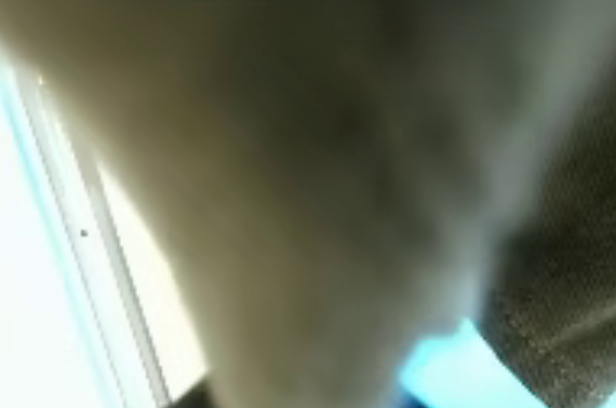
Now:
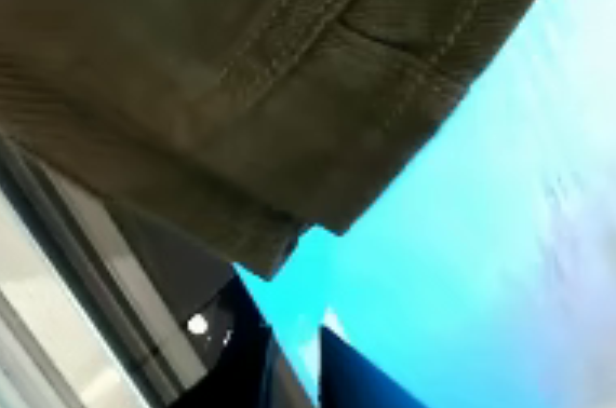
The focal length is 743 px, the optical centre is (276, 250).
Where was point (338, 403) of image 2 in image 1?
on the gripper
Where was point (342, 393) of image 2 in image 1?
on the gripper
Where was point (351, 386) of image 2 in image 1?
on the gripper
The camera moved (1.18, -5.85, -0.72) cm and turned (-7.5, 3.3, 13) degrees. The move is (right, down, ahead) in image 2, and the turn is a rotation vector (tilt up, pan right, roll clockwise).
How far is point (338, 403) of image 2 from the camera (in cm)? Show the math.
Same point in image 1: it moves with the camera, so can't triangulate
Estimated depth ≈ 18.6 cm
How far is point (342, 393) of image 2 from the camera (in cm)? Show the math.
Same point in image 1: it moves with the camera, so can't triangulate
Estimated depth ≈ 18.1 cm
